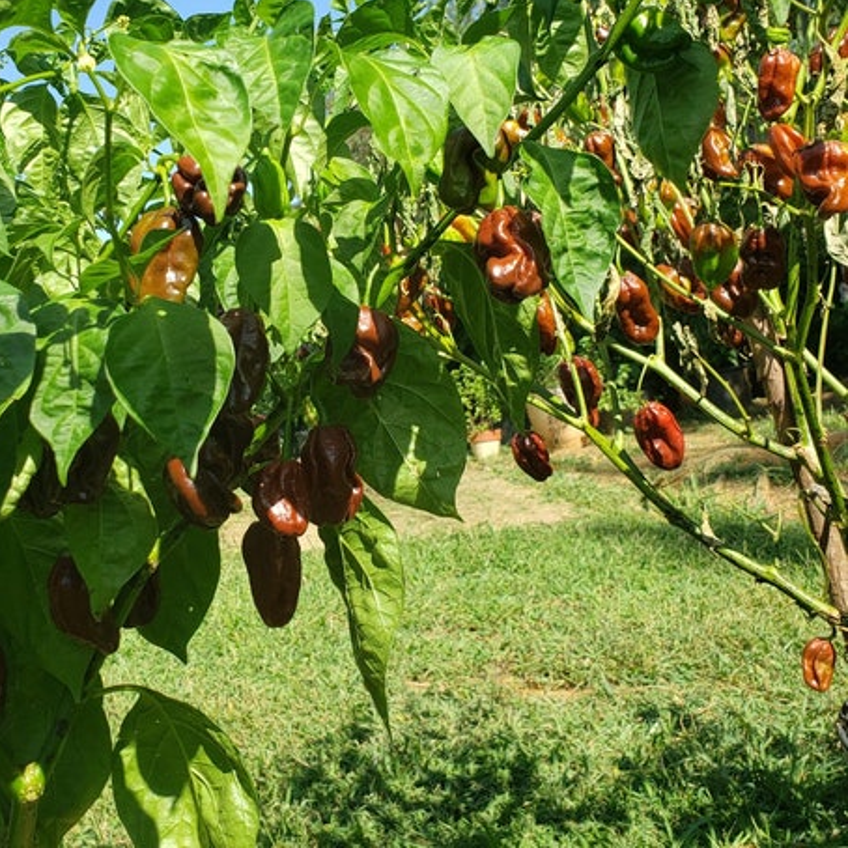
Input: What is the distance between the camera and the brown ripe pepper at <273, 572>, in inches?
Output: 37.9 in.
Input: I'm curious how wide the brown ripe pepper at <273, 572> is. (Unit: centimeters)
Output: 2.7 cm.
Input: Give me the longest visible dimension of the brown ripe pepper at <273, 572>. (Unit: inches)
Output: 2.1 in.
